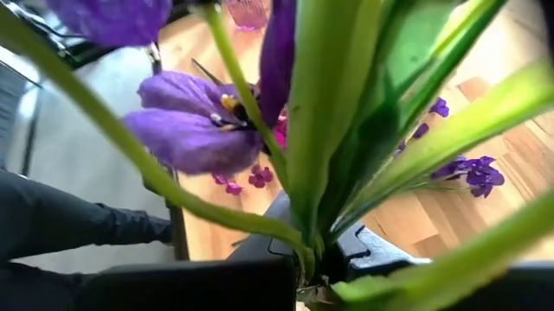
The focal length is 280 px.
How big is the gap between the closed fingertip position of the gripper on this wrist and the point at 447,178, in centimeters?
31.1

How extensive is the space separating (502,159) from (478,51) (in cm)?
18.1

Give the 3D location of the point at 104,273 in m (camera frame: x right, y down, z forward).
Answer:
(-0.022, 0.015, 0.034)

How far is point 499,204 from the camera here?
0.326 metres

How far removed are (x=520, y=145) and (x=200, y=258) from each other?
444mm

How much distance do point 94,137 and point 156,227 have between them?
109.8 cm

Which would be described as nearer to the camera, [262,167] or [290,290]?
[290,290]

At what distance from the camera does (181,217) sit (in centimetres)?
43.0

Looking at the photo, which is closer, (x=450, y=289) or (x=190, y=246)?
(x=450, y=289)

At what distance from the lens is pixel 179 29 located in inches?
25.74

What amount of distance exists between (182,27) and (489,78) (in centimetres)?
62.1

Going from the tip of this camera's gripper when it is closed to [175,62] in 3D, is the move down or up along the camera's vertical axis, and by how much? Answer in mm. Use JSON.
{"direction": "up", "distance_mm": 219}

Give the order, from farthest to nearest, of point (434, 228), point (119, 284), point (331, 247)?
1. point (434, 228)
2. point (331, 247)
3. point (119, 284)

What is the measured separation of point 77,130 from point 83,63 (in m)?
1.594

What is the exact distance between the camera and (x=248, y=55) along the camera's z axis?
0.550m

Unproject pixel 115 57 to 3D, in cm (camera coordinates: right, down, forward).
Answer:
(-41.0, -24.1, 68.4)

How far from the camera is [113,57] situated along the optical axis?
68.9cm

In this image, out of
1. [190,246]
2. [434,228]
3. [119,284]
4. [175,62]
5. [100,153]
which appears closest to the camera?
[119,284]

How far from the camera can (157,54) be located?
62.9 cm

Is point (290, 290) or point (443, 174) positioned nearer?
point (290, 290)

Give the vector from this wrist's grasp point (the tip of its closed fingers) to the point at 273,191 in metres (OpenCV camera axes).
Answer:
(-0.024, 0.034, 0.301)

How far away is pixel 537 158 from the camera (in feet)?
1.104

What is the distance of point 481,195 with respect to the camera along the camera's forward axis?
0.335m

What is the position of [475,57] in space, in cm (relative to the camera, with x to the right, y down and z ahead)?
(29.1, -14.8, 41.9)

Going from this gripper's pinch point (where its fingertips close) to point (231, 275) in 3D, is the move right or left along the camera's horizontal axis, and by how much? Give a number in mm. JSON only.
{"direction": "left", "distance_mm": 17}

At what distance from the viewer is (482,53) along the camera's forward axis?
41.9 cm

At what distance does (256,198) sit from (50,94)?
2682 millimetres
